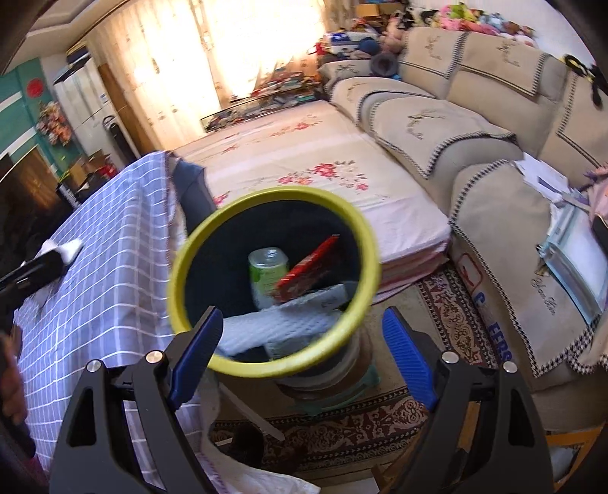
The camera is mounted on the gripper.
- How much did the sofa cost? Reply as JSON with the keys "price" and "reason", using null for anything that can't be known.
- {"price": null, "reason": "The photo doesn't show what the sofa cost."}
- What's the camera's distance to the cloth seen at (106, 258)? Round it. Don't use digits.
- twenty-three centimetres
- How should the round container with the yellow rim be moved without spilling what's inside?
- Grip the rim firmly and keep it upright.
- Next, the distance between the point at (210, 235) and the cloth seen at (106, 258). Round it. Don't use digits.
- fifteen centimetres
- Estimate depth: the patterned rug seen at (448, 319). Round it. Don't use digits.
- seventy-four centimetres
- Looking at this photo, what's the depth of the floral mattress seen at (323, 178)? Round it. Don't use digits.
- one hundred eleven centimetres
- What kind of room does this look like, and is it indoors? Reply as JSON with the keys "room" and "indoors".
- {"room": "living room", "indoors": true}
